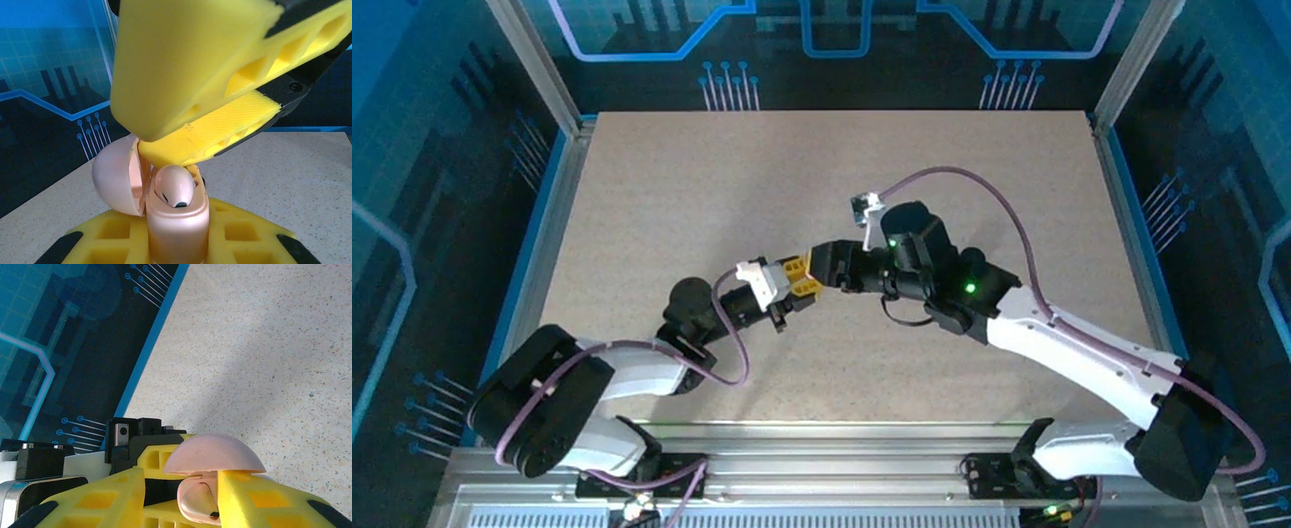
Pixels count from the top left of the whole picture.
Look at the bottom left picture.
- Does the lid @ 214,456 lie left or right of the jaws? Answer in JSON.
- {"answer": "right"}
